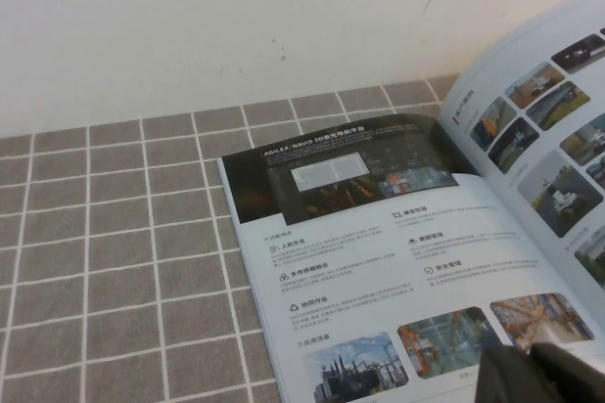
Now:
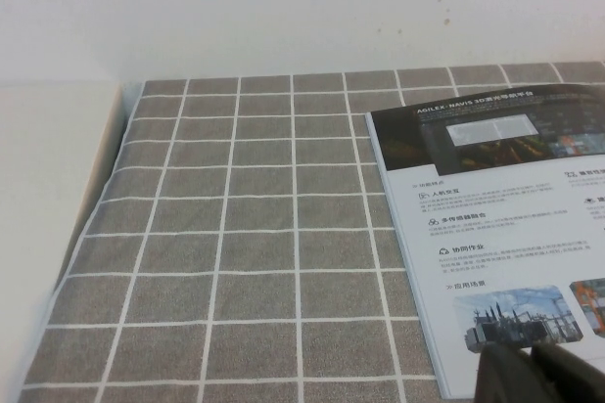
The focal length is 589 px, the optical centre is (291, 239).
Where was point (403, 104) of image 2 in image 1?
[252, 145]
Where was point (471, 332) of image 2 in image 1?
[319, 388]
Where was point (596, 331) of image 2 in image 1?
[419, 373]
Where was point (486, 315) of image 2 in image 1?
[330, 369]
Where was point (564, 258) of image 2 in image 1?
[393, 302]
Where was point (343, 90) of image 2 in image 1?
[193, 133]
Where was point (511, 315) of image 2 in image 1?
[351, 366]
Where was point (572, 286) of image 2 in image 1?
[399, 330]
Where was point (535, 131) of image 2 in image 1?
[366, 170]
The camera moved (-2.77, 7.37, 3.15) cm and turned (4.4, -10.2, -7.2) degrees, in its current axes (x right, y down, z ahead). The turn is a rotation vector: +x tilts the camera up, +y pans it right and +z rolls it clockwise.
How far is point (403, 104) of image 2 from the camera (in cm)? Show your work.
Same point in image 1: (252, 145)
Lens distortion: small
Without the rotation = (252, 145) rotated by (-4.4, 10.2, 7.2) degrees = (366, 193)
Disparity in y = 193 - 104 = 89 px
Pixels from centre = 193 - 239 = -46 px
Depth = (focal length × move down - pixels from centre × move ahead) / disparity = (589 × 7.37 - (-46) × 3.15) / 89 = (4340.93 - (-144.9)) / 89 = 4485.83 / 89 = 50.4 cm
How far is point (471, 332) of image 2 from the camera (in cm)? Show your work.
Same point in image 1: (319, 388)
Lens distortion: small
Without the rotation = (319, 388) rotated by (-4.4, 10.2, 7.2) degrees = (405, 450)
Disparity in y = 450 - 332 = 118 px
Pixels from centre = 450 - 239 = 211 px
Depth = (focal length × move down - pixels from centre × move ahead) / disparity = (589 × 7.37 - 211 × 3.15) / 118 = (4340.93 - 664.65) / 118 = 3676.28 / 118 = 31.2 cm
